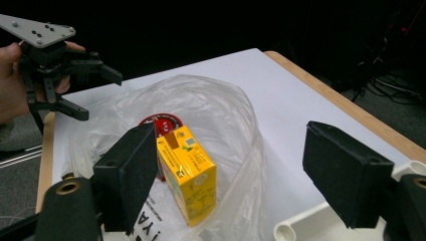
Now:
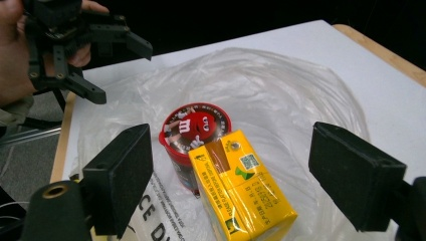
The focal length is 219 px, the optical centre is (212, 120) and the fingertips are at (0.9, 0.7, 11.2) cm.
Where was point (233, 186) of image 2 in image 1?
[180, 155]
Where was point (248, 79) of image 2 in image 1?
[194, 95]
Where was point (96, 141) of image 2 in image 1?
[82, 148]
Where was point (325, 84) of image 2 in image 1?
[238, 95]
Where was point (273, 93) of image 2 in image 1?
[214, 104]
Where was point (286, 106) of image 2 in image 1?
[223, 113]
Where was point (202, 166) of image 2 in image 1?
[162, 147]
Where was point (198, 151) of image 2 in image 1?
[159, 139]
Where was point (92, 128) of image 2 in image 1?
[78, 138]
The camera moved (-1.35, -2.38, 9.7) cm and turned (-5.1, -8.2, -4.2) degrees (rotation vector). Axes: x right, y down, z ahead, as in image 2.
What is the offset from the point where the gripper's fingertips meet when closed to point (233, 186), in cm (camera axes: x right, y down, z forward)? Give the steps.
In image 1: (180, 155)
Lens distortion: small
With the camera's turn undone = (180, 155) rotated by (5.1, 8.2, 4.2) degrees = (210, 134)
Shift in y = 134 − 186 = -52 px
Pixels from centre = 134 − 120 = 14 px
Depth = (focal length × move down − pixels from centre × move ahead) / shift = (219 × (-2.38) − 14 × 9.7) / (-52) = (-521.22 − 135.8) / (-52) = -657.02 / (-52) = 12.6 cm
Right of the camera = (x − centre x) × depth / focal length = (233 − 212) × 12.6 / 219 = 1.2 cm
Down from the camera = (y − centre y) × depth / focal length = (186 − 120) × 12.6 / 219 = 3.8 cm
Offset = (right, down, depth) − fingertips = (1.2, 3.8, 12.6) − (0.9, 0.7, 11.2) = (0.3, 3.1, 1.4) cm
Between the fingers? no
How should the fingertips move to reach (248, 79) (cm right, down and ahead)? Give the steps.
In image 1: (194, 95)
Lens distortion: small
With the camera's turn undone = (194, 95) rotated by (5.1, 8.2, 4.2) degrees = (228, 75)
Shift in x = 228 − 248 = -20 px
Pixels from centre = 228 − 212 = 16 px
Depth = (focal length × move right − pixels from centre × move ahead) / shift = (219 × (-1.35) − 16 × 9.7) / (-20) = (-295.65 − 155.2) / (-20) = -450.85 / (-20) = 22.5 cm
Right of the camera = (x − centre x) × depth / focal length = (248 − 212) × 22.5 / 219 = 3.7 cm
Down from the camera = (y − centre y) × depth / focal length = (79 − 120) × 22.5 / 219 = -4.2 cm
Offset = (right, down, depth) − fingertips = (3.7, -4.2, 22.5) − (0.9, 0.7, 11.2) = (2.8, -4.9, 11.3) cm
Between the fingers? no
